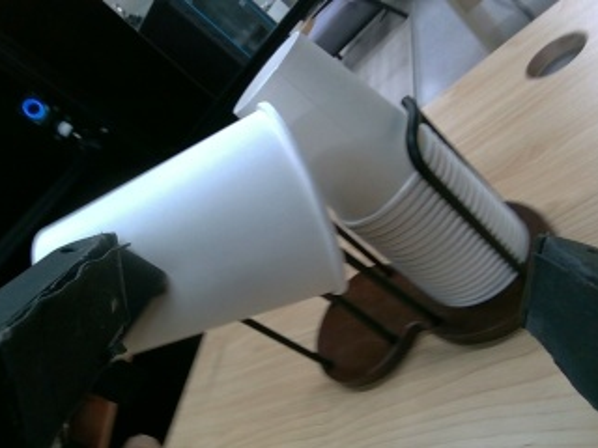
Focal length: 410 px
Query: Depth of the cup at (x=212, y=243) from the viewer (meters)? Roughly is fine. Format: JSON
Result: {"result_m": 0.13}
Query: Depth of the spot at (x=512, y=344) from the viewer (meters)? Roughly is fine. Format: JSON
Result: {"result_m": 0.24}
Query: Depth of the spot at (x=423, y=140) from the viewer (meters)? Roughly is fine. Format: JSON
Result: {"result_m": 0.22}
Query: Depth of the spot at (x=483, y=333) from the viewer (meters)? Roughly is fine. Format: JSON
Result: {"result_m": 0.25}
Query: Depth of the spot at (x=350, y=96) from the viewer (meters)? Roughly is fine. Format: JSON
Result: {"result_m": 0.20}
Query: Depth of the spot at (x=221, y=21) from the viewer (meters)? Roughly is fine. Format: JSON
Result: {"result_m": 1.52}
